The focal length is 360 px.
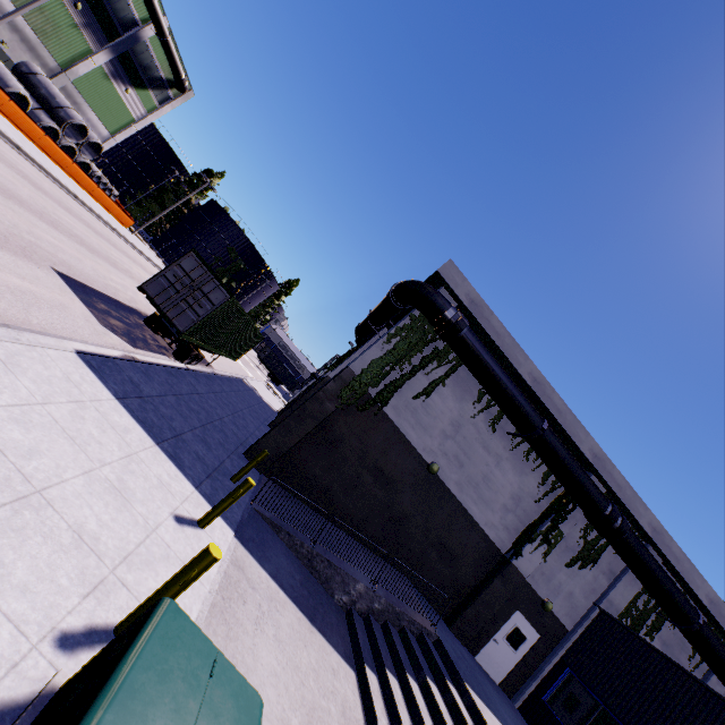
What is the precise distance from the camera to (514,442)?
15.2 metres

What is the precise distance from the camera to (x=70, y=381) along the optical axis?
21.4ft

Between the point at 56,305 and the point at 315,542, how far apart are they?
924 centimetres

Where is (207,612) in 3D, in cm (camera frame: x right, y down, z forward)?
(-223, 361, 524)

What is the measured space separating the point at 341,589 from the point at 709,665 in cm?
1639

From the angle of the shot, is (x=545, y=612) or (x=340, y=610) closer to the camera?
(x=340, y=610)

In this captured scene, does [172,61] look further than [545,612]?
Yes

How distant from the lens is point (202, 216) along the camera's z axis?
58312 millimetres

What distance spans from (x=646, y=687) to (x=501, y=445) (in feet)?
28.2

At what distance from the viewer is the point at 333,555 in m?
10.7

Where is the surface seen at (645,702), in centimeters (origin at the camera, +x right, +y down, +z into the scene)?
(901, 1085, 1155)

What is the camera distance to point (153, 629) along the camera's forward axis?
8.88 ft

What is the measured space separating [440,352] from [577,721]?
44.6 feet

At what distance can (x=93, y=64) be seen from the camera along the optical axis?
31094 millimetres

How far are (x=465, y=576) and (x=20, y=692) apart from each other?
14724mm

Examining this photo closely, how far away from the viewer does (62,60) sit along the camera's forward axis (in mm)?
29578

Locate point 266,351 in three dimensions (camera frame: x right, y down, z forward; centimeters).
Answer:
(-1656, -186, 6272)

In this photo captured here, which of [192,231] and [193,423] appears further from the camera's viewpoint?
[192,231]

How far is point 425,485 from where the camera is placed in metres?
14.4

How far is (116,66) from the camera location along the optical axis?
32688mm

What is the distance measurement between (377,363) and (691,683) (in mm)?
14015

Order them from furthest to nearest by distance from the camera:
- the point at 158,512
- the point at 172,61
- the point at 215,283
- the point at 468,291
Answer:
1. the point at 172,61
2. the point at 468,291
3. the point at 215,283
4. the point at 158,512

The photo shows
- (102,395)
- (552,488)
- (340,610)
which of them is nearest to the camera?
(102,395)
